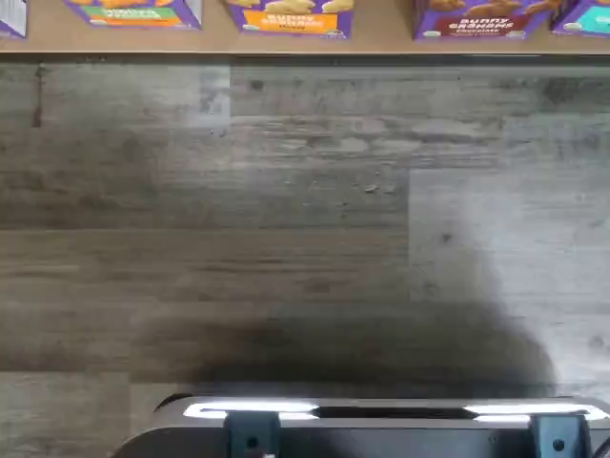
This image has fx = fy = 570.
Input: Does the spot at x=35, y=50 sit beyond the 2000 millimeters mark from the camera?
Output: No.
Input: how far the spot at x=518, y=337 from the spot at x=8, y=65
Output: My estimate is 797 millimeters.
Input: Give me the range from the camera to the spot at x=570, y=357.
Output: Its depth is about 788 millimeters.
